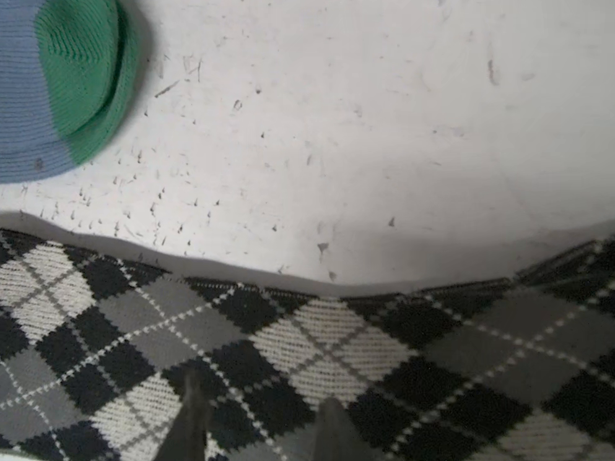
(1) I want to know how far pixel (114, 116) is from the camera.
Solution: around 0.150 metres
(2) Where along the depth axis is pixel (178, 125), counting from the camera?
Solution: around 0.159 metres
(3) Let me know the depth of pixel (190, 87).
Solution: around 0.158 metres
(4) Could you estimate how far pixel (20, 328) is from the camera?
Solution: around 0.159 metres
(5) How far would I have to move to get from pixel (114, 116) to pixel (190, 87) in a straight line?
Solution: around 0.031 metres
